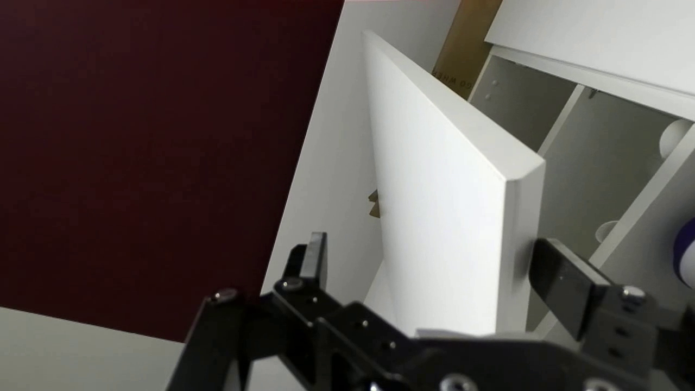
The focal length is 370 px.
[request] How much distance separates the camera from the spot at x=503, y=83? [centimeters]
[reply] 83.3 cm
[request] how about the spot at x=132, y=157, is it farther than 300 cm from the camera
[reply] no
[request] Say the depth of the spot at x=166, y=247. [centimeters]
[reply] 166.1 cm
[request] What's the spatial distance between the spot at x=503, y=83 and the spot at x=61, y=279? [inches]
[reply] 79.5 in
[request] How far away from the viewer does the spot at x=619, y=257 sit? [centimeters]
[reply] 42.5 cm
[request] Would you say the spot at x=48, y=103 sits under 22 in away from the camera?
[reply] no
